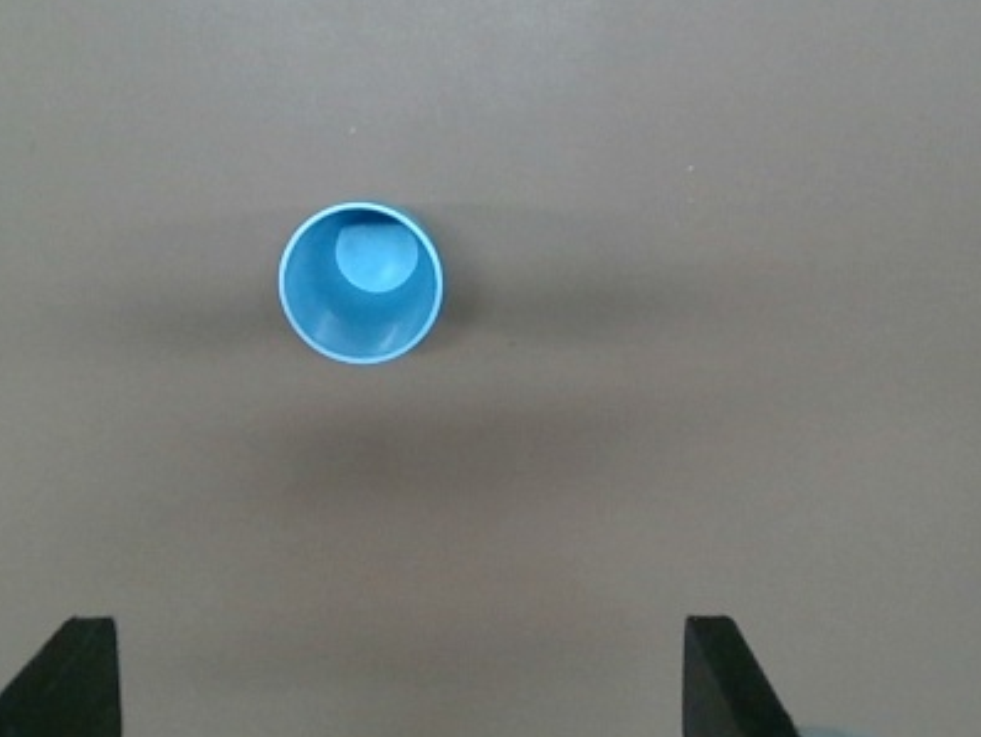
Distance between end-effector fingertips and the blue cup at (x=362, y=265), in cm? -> 41 cm
